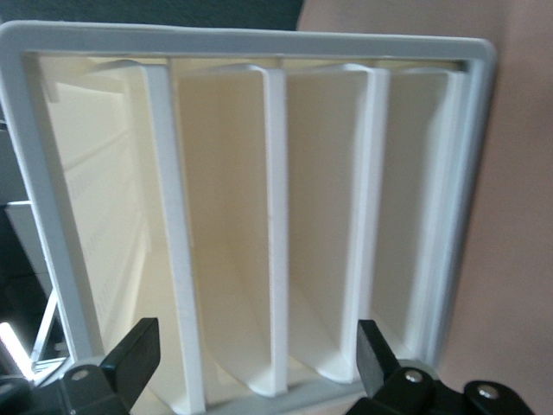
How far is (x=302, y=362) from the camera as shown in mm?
303

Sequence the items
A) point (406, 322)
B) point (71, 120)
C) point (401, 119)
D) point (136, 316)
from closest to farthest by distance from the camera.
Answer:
point (71, 120)
point (401, 119)
point (406, 322)
point (136, 316)

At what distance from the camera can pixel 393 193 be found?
0.923 feet

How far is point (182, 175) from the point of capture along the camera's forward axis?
19.6 cm

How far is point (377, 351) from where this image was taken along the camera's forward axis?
122 mm

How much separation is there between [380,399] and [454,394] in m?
0.03

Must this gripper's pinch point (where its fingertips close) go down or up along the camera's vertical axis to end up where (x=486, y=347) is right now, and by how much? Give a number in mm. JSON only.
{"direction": "down", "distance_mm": 44}

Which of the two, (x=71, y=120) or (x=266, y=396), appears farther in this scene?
(x=266, y=396)

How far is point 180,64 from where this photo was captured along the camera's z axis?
0.19 m

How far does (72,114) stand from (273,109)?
0.14m

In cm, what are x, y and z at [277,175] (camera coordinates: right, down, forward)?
(-0.1, -2.3, 21.6)

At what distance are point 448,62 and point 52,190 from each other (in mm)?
259

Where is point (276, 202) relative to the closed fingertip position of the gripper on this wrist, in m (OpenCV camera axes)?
(0.009, -0.068, 0.057)

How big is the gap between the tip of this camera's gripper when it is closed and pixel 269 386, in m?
0.14

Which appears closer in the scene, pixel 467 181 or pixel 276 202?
pixel 276 202

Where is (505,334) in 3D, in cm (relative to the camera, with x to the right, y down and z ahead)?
(16.4, 8.9, 24.1)

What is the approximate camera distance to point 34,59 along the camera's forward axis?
161 millimetres

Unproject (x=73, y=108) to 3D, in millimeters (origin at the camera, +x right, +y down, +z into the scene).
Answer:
(-139, -69, 223)

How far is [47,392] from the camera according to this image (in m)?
0.10

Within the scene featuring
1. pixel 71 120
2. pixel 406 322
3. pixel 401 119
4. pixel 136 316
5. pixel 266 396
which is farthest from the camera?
pixel 136 316

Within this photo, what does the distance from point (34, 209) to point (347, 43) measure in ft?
0.65

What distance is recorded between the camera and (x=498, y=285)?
0.24 metres

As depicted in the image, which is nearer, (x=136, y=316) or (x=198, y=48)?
(x=198, y=48)

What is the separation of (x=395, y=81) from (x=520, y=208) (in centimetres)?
12.0

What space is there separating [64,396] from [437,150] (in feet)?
0.87

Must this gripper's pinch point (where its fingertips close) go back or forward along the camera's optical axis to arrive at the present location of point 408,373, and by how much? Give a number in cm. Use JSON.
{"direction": "back", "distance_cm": 5.8}

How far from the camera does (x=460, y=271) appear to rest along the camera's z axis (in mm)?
278
